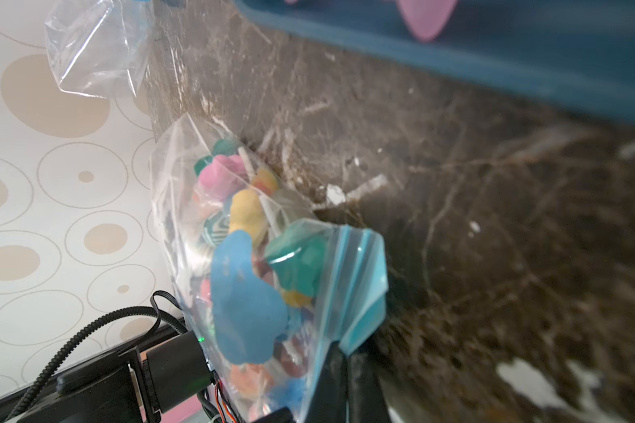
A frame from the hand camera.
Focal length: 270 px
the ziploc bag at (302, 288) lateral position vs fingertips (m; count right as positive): -0.015
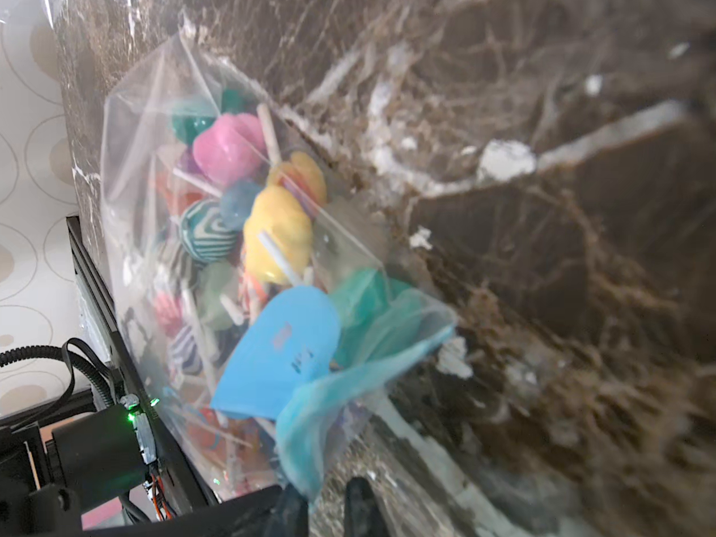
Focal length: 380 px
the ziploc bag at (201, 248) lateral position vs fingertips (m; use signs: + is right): -0.042
